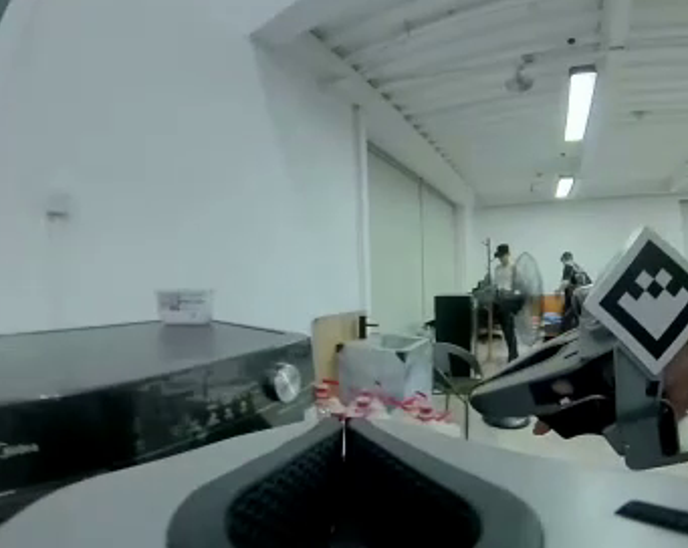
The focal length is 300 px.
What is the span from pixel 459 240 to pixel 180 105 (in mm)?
4654

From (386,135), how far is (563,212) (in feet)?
12.312

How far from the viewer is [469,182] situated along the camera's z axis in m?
5.179

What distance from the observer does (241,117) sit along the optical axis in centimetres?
146.7

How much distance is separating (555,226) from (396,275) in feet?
11.303

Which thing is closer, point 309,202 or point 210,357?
point 210,357

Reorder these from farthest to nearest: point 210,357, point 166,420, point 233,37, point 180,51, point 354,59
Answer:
point 354,59 > point 233,37 > point 180,51 > point 210,357 > point 166,420

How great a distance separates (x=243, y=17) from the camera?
54.94 inches

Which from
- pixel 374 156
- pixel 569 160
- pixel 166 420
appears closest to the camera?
pixel 166 420

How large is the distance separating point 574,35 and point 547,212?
3.645 metres

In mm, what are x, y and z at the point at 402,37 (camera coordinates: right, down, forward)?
(459, -1833, 1971)

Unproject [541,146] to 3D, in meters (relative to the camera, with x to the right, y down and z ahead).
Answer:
(2.889, -1.860, 3.793)

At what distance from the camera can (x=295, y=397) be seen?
1.766ft

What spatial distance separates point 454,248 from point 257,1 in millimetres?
4541

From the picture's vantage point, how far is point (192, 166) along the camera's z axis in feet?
4.149

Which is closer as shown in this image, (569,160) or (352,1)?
(352,1)

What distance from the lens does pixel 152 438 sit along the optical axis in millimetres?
320

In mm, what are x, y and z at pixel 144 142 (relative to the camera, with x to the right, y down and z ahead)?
(-831, -550, 1068)

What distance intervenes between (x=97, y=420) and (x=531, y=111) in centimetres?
413.5

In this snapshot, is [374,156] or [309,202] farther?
[374,156]

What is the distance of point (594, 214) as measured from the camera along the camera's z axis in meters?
4.303

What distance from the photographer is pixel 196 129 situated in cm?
126.5

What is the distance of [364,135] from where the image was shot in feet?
7.912
